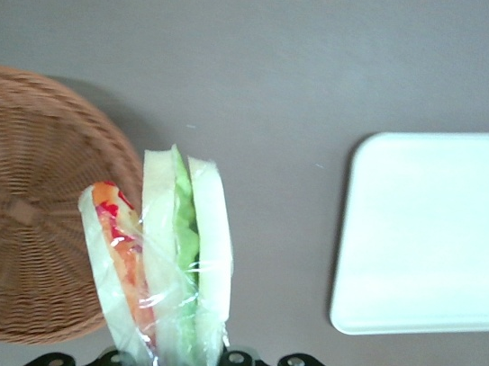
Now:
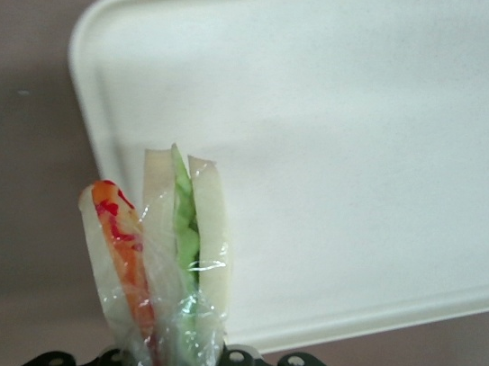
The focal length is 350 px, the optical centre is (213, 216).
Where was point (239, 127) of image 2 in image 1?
[416, 195]
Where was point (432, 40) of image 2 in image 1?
out of view
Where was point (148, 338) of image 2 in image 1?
moved
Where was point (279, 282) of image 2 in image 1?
[411, 288]
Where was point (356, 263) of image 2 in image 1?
[457, 283]
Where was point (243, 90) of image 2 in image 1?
[423, 178]
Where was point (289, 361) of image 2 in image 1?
on the gripper
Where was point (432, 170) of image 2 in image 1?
out of view
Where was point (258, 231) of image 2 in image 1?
[408, 254]
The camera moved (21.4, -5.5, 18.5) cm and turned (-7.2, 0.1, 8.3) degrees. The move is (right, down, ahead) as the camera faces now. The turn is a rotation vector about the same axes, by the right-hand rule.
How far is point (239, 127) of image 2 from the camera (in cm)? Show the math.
In image 1: (416, 195)
Lens distortion: small
Without the rotation = (416, 195) rotated by (7.2, -0.1, -8.3) degrees = (411, 121)
Parallax in x = 411 - 239 = 172 px
Pixels from centre = 411 - 213 = 198 px
Depth = (focal length * move right - pixels from centre * move ahead) / parallax = (350 * 21.4 - 198 * 18.5) / 172 = (7490 - 3663) / 172 = 3827 / 172 = 22.2 cm
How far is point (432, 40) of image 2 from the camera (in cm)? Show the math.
In image 1: out of view, so can't triangulate
Depth: about 20.8 cm
